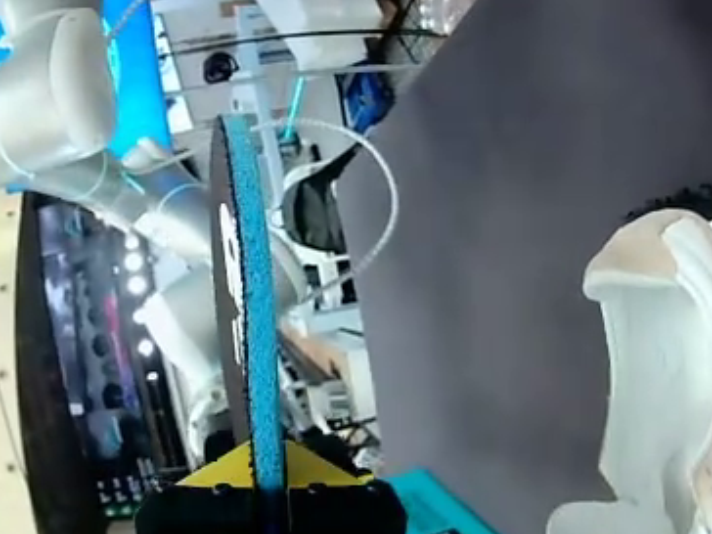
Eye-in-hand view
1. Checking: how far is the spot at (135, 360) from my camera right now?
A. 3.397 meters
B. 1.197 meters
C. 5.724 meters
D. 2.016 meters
C
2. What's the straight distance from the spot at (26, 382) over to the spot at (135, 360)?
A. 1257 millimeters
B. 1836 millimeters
B
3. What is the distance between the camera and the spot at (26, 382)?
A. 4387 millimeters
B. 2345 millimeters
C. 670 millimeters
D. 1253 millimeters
A
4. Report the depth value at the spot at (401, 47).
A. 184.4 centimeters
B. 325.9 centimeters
A
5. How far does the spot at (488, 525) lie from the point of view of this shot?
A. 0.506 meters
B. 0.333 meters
A
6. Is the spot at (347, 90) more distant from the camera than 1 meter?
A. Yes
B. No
A
